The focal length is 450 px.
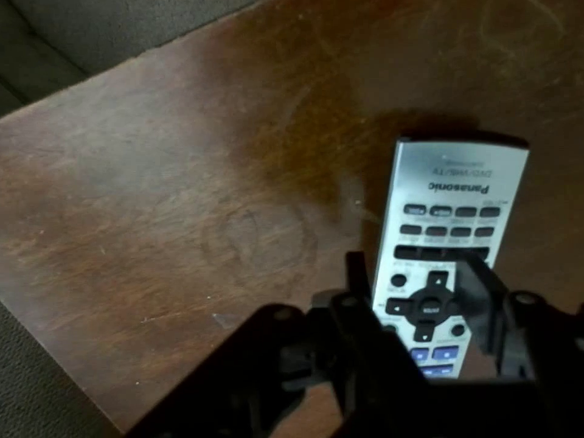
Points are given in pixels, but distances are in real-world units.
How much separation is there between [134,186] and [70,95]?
0.041 m

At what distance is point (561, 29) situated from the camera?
17.2 cm

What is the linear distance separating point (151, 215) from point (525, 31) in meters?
0.173

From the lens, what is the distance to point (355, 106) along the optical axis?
0.182m

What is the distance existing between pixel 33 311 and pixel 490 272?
0.650ft

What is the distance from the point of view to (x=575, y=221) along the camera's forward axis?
0.208 m

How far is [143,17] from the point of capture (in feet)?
2.339

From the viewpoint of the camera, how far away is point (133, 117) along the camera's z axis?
0.181 meters

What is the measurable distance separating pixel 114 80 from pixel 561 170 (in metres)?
0.195

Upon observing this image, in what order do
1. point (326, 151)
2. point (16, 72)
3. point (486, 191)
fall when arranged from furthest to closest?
1. point (16, 72)
2. point (326, 151)
3. point (486, 191)

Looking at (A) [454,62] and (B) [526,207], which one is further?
(B) [526,207]

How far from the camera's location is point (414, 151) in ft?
0.531

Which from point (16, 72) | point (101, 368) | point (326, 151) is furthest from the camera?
point (16, 72)

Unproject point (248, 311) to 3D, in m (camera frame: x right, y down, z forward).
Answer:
(-0.021, 0.045, 0.221)

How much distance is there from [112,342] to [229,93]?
0.134 meters

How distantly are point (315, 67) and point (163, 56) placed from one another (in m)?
0.057

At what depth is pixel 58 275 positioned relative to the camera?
20.8cm

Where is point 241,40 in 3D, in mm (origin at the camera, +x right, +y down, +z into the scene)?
(-19, -67, 170)

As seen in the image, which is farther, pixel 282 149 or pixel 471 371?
pixel 471 371

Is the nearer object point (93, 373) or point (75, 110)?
point (75, 110)

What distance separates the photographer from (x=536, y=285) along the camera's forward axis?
22.3 cm

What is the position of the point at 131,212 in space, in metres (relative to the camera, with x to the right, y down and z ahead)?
(-0.068, -0.003, 0.197)

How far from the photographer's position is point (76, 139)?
0.602ft
